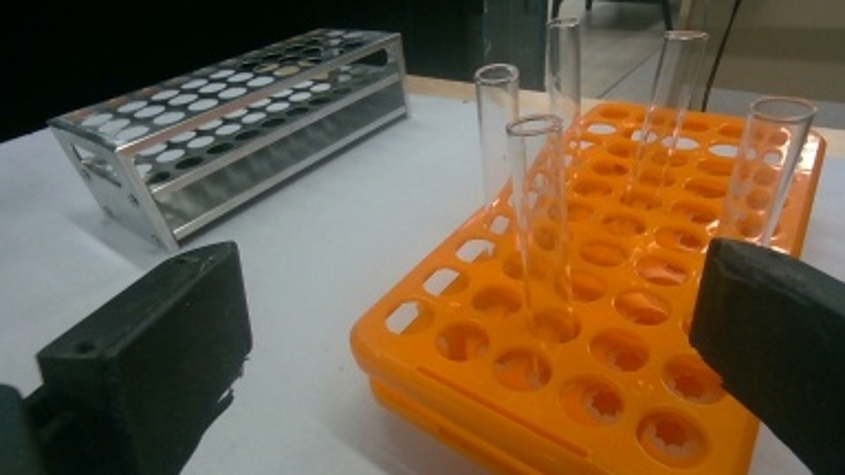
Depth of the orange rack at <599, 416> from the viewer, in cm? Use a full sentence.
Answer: The orange rack at <599, 416> lies at roughly 14 centimetres from the camera.
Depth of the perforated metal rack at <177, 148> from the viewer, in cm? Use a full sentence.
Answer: The perforated metal rack at <177, 148> lies at roughly 31 centimetres from the camera.
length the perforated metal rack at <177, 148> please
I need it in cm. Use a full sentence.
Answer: The longest visible dimension of the perforated metal rack at <177, 148> is 25 centimetres.
